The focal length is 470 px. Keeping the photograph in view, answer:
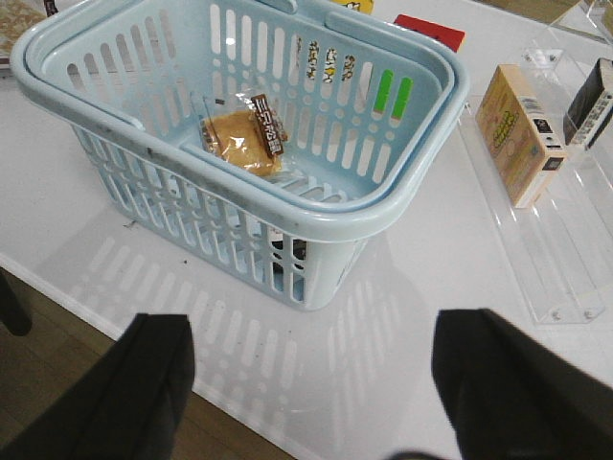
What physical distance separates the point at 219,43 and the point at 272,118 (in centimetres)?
10.1

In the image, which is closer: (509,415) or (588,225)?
(509,415)

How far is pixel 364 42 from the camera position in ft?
1.368

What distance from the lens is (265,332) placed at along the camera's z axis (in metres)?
0.427

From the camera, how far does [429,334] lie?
1.432 ft

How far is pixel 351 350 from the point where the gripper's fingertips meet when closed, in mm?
320

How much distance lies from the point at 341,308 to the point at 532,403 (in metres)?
0.369

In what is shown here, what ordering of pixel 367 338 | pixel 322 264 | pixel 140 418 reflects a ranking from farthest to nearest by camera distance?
pixel 367 338, pixel 322 264, pixel 140 418

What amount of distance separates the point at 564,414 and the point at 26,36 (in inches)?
16.29

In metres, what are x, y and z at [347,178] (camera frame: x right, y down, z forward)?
(0.049, -0.045, 0.525)

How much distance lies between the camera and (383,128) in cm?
45.9

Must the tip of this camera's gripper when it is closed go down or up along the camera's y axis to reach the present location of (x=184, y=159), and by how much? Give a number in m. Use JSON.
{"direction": "up", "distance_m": 0.069}

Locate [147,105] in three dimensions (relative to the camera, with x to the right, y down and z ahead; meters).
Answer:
(-0.161, -0.116, 0.489)

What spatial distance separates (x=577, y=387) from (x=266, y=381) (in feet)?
1.144

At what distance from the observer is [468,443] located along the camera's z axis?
0.104 meters

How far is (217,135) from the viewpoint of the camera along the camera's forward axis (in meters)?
0.479

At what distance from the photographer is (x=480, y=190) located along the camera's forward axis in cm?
55.2

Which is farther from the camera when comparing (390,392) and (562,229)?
(562,229)

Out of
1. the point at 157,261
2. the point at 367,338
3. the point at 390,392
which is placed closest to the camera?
the point at 390,392

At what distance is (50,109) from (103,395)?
320 mm

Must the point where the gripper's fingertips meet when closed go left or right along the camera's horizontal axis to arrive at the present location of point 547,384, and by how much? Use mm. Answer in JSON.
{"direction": "right", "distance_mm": 37}

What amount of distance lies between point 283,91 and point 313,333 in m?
0.249

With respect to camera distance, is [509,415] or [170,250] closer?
[509,415]

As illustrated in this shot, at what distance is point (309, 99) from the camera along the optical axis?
490 millimetres

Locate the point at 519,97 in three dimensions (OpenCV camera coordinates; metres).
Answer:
(0.237, -0.133, 0.522)

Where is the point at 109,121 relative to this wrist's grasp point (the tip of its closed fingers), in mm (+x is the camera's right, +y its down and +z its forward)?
(-132, -97, 200)

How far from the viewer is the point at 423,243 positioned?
1.638ft
